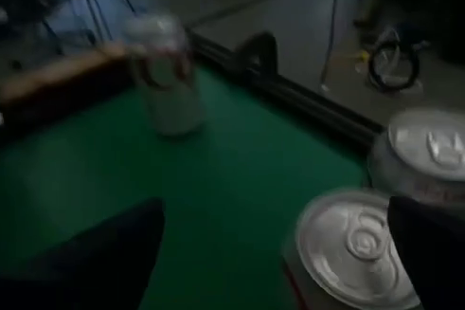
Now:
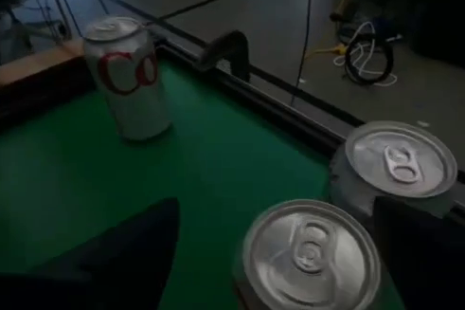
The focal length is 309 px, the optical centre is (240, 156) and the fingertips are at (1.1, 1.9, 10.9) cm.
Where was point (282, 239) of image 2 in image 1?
[335, 227]
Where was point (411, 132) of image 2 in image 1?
[455, 117]
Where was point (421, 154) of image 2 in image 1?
out of view
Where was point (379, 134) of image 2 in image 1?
[421, 119]
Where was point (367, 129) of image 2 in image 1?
[409, 115]
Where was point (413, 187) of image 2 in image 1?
[459, 171]
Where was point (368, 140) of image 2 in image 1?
[411, 125]
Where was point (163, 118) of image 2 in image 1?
[196, 115]
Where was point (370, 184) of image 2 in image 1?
[415, 169]
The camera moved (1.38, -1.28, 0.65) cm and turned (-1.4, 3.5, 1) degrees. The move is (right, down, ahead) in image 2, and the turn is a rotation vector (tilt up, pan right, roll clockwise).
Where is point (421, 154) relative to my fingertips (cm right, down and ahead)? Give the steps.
In image 1: out of view, so can't triangulate
Estimated depth ≈ 15.8 cm
Right of the camera = (x - centre x) × depth / focal length = (421 - 240) × 15.8 / 309 = 9.3 cm
Down from the camera = (y - centre y) × depth / focal length = (154 - 156) × 15.8 / 309 = -0.1 cm
Offset = (right, down, depth) - fingertips = (9.3, -0.1, 15.8) - (1.1, 1.9, 10.9) = (8.2, -2.0, 4.9) cm
Is that point where the fingertips would close? no
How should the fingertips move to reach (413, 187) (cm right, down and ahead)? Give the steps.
In image 1: (459, 171)
Lens distortion: small
With the camera's turn undone = (459, 171) rotated by (1.4, -3.5, -1) degrees = (432, 159)
Parallax in y = 159 - 187 = -28 px
Pixels from centre = 159 - 156 = 3 px
Depth = (focal length × move down - pixels from centre × move ahead) / parallax = (309 × (-1.28) - 3 × 0.65) / (-28) = (-395.52 - 1.95) / (-28) = -397.47 / (-28) = 14.2 cm
Right of the camera = (x - centre x) × depth / focal length = (413 - 240) × 14.2 / 309 = 8.0 cm
Down from the camera = (y - centre y) × depth / focal length = (187 - 156) × 14.2 / 309 = 1.4 cm
Offset = (right, down, depth) - fingertips = (8.0, 1.4, 14.2) - (1.1, 1.9, 10.9) = (6.9, -0.5, 3.3) cm
Is that point where the fingertips would close? no
